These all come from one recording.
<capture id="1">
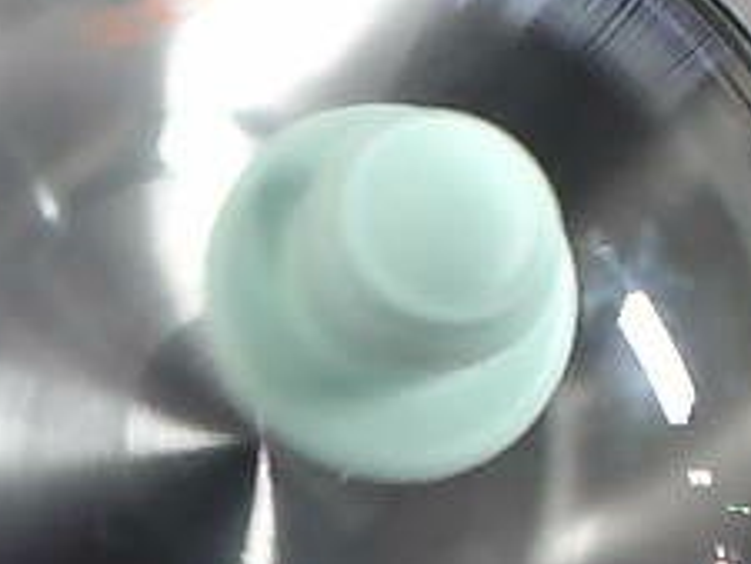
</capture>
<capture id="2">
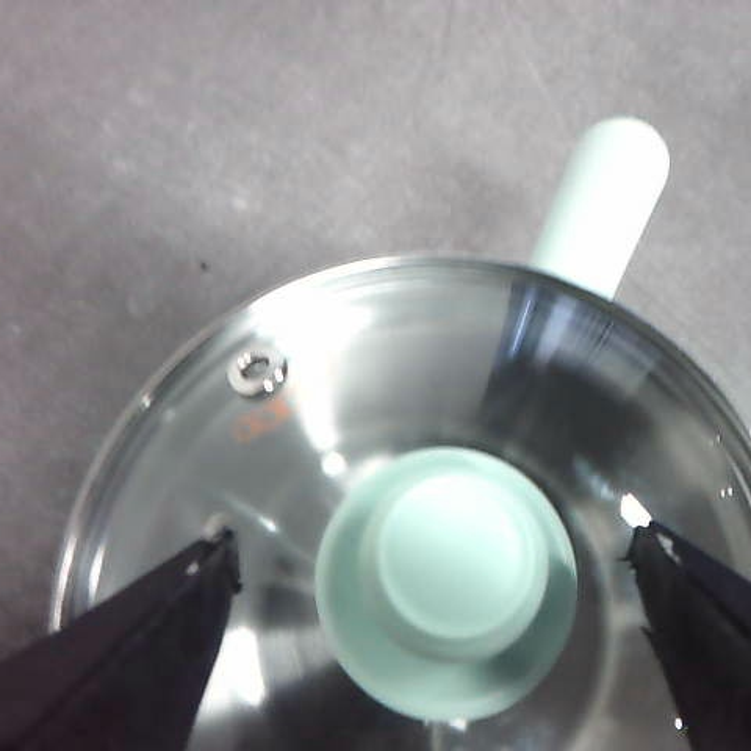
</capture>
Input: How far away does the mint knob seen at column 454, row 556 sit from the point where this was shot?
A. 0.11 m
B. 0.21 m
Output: A
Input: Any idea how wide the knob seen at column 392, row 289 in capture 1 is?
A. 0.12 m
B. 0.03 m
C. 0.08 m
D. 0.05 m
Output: D
